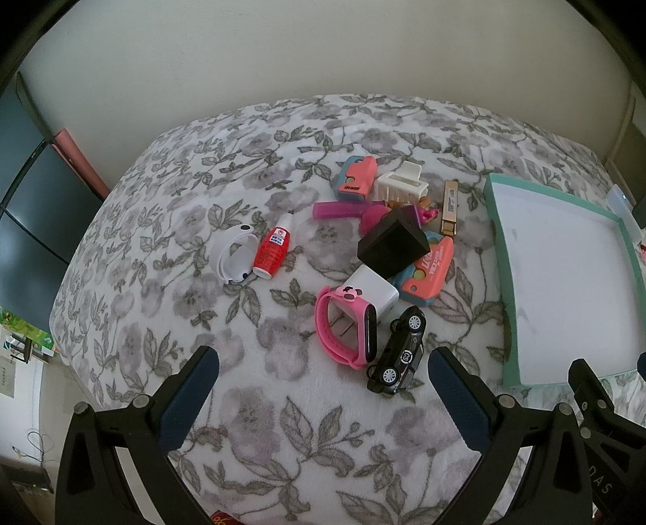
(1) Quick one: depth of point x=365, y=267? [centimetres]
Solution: approximately 20.9 centimeters
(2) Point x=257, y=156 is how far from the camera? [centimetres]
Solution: approximately 36.7 centimeters
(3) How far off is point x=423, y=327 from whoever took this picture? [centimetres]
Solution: approximately 17.5 centimeters
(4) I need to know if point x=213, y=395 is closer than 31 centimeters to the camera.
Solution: yes
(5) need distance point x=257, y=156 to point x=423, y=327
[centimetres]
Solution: approximately 35.6 centimeters
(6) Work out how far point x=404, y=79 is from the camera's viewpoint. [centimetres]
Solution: approximately 38.2 centimeters
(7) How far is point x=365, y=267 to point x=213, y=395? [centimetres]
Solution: approximately 19.0 centimeters
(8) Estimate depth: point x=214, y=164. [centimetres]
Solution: approximately 38.9 centimeters
